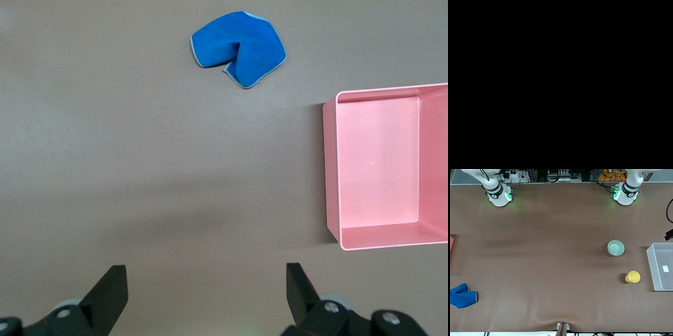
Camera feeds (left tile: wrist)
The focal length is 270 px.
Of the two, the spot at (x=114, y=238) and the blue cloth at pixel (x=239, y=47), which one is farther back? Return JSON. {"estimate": "spot at (x=114, y=238)"}
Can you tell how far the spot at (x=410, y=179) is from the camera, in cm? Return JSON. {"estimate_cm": 63.7}
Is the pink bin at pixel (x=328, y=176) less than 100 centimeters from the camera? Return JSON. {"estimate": true}
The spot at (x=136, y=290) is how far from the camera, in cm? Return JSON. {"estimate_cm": 67.9}
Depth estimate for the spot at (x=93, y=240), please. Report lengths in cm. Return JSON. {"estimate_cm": 66.4}
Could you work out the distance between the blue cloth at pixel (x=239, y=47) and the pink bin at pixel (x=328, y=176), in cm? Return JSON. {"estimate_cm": 34.0}
